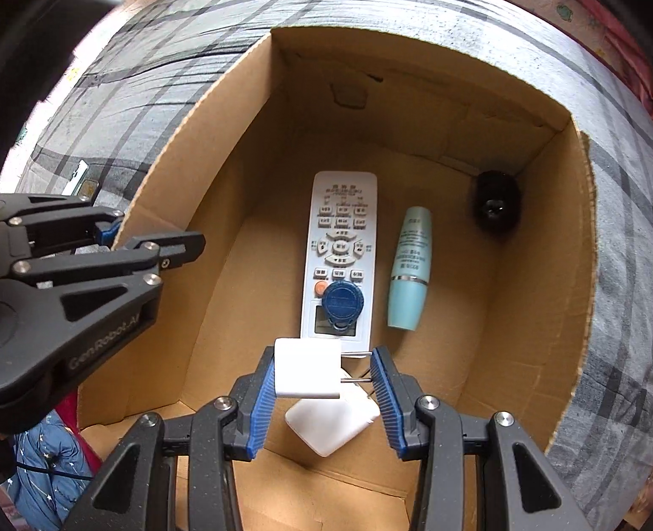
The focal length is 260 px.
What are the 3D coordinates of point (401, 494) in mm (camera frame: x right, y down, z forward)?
(61, 181, 142)

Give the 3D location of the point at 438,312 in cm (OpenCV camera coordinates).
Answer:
(8.1, 3.3, 17.5)

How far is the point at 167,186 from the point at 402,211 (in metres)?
0.164

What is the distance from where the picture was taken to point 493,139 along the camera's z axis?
152mm

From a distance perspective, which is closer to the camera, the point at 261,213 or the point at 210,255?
the point at 210,255

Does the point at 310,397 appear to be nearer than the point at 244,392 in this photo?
No

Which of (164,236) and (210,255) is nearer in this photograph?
(164,236)

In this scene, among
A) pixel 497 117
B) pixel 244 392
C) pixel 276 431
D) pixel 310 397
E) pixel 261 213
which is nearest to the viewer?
pixel 244 392

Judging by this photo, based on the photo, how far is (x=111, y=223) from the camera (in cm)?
10.1

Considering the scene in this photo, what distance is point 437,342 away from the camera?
0.559ft

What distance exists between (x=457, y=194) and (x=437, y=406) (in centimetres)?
18.1

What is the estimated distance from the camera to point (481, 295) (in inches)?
6.85

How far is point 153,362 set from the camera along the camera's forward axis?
0.467ft

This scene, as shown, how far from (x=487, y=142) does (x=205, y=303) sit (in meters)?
0.257

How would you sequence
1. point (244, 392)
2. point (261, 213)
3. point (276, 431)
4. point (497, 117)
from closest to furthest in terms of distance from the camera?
point (244, 392) → point (497, 117) → point (276, 431) → point (261, 213)

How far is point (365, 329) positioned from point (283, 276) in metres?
0.073

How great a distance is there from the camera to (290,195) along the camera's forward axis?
0.212 m

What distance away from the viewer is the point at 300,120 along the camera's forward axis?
21.9 centimetres

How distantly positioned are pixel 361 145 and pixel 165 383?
258mm

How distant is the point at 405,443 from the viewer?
0.192 ft

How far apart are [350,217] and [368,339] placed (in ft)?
0.274

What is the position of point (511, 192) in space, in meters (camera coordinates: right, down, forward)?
(0.143, -0.059, 0.160)

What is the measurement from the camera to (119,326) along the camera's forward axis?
0.062m
